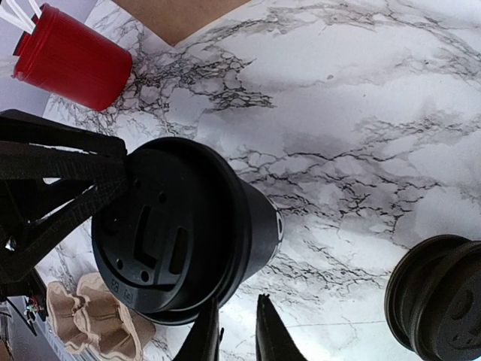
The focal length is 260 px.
> Seen from in front of a backlit sign showing this photo, does the red cup @ column 65, row 59 appear to the left or right of the black cup @ column 191, row 231?
left
> Sorting by position in the frame with the highest in the image listed first, which of the black cup @ column 191, row 231 or the red cup @ column 65, row 59 comes first?
the red cup
> A gripper starting at the camera moves straight at a fixed speed. Which of the red cup @ column 65, row 59 or the black cup @ column 191, row 231 takes less time to reach?
the black cup
> Which of the black cup @ column 191, row 231 or the red cup @ column 65, row 59 would a wiper moving downward from the image's top border reach sooner?
the red cup
